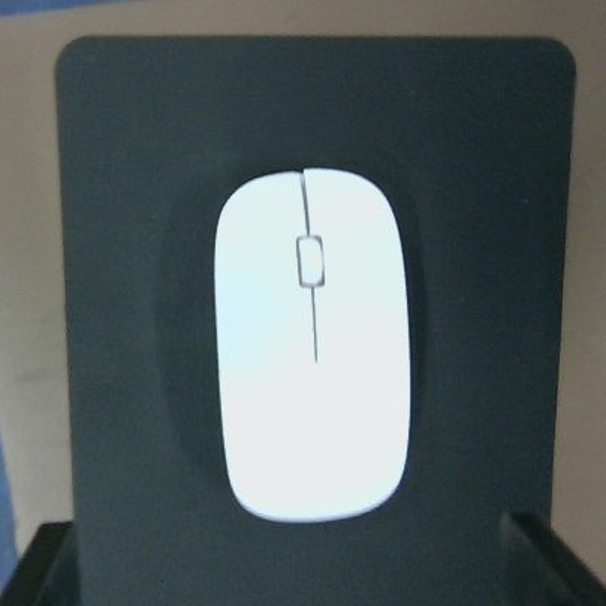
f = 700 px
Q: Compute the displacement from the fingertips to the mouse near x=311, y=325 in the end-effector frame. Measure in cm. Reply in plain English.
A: Approximately 1.2 centimetres to the right, 3.7 centimetres up and 6.1 centimetres forward.
